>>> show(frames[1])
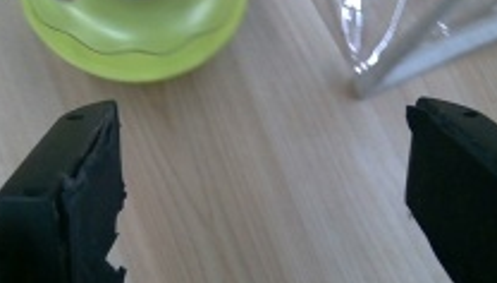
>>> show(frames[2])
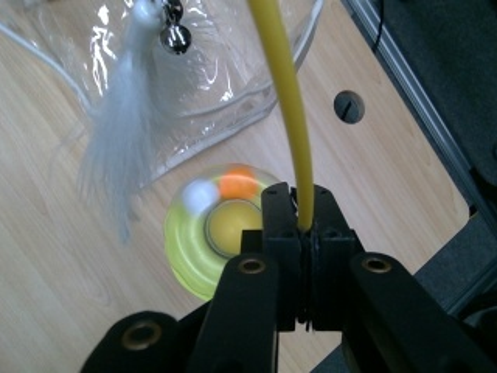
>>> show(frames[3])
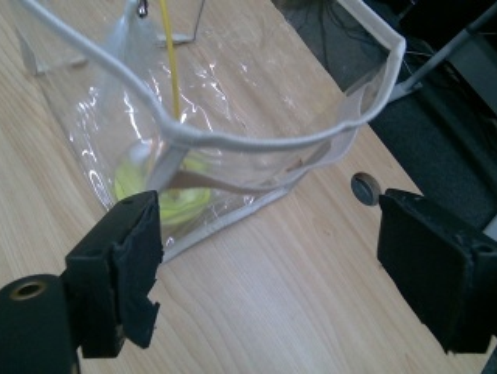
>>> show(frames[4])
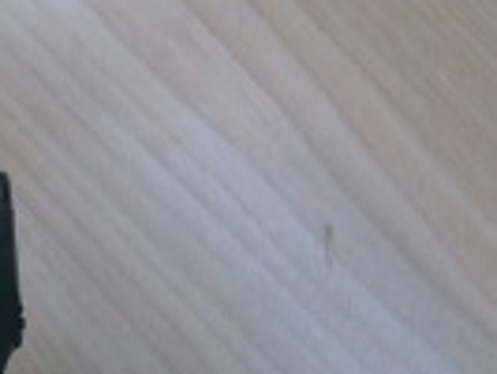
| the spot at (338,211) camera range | 18.9 cm. |
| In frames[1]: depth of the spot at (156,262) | 21.9 cm. |
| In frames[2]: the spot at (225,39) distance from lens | 44.5 cm. |
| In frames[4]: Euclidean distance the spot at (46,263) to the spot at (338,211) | 6.7 cm. |
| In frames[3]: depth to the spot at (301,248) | 38.3 cm. |
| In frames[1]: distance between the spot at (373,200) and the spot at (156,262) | 10.0 cm. |
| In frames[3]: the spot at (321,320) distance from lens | 35.7 cm. |
